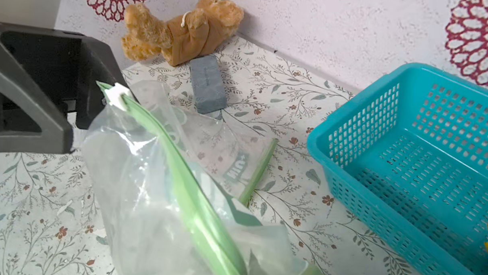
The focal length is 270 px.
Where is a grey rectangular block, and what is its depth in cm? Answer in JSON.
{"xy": [208, 89], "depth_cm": 58.5}
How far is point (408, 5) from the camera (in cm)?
45.6
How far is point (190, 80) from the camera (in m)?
0.672
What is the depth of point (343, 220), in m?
0.400
